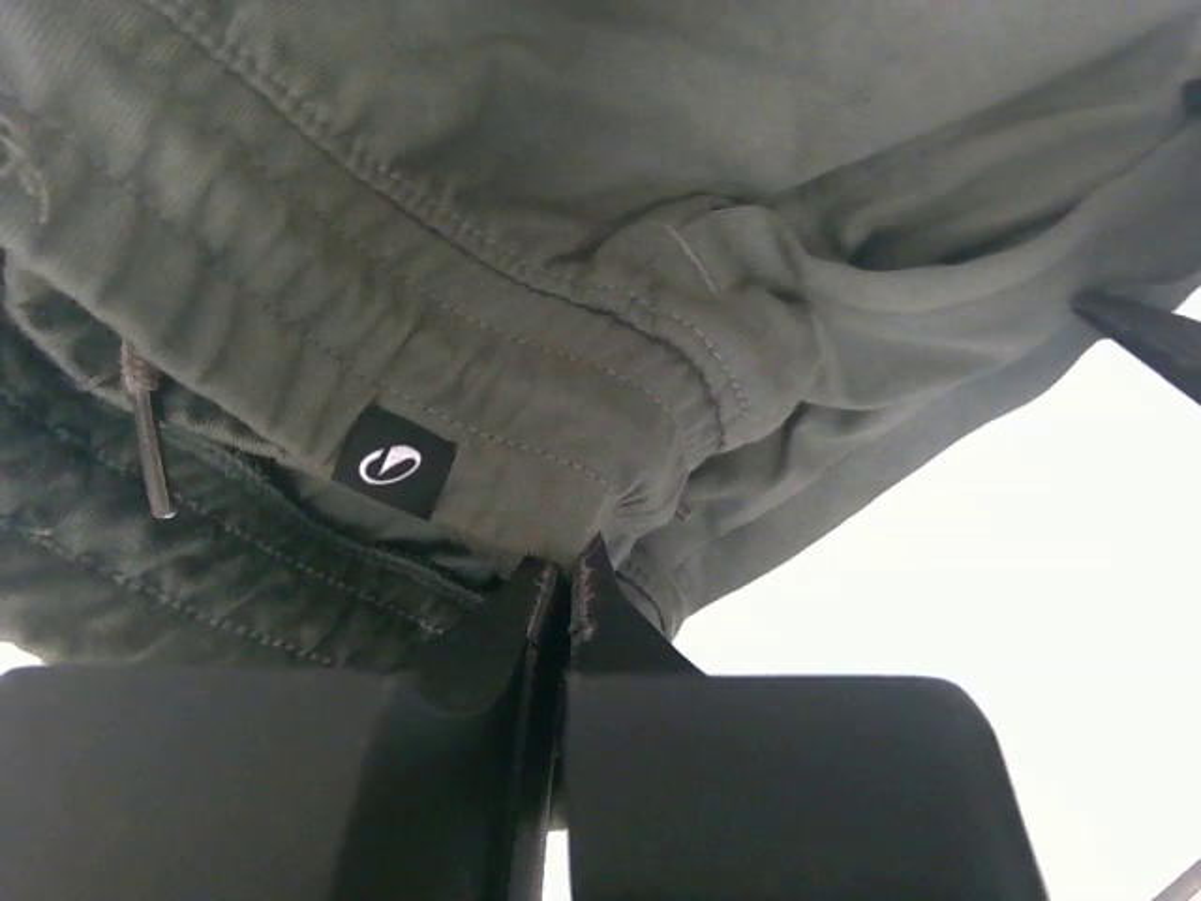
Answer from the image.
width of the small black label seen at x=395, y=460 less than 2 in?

Yes.

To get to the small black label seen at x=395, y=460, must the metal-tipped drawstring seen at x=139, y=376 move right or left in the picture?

right

